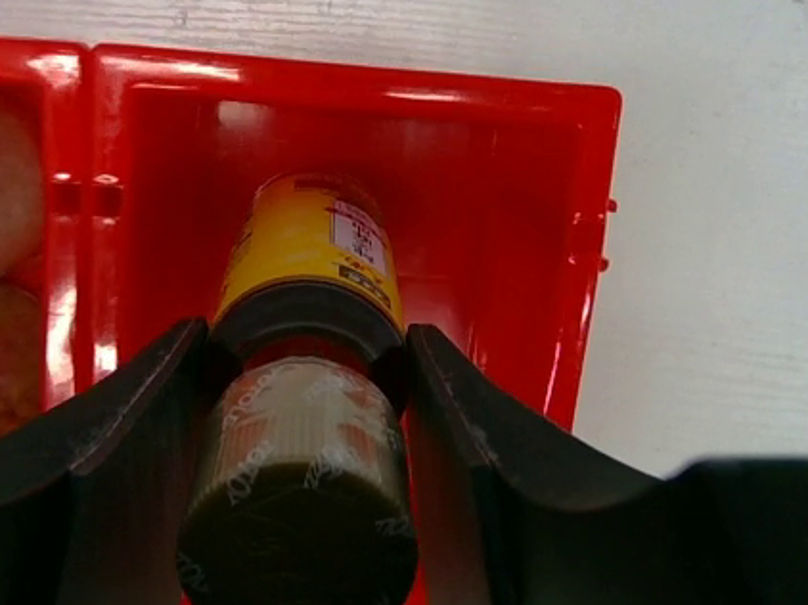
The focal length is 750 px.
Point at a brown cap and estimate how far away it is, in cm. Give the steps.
Location: (295, 540)
Endpoints: (197, 481), (413, 536)
Size in pixels = sqrt((413 - 197)^2 + (536 - 481)^2) = 223 px
True size: about 2.7 cm
Distance from the camera = focal length * true size / size in pixels = 750 * 2.7 / 223 = 9.1 cm
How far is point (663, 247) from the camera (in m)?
0.251
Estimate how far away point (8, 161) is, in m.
0.213
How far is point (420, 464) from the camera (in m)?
0.126
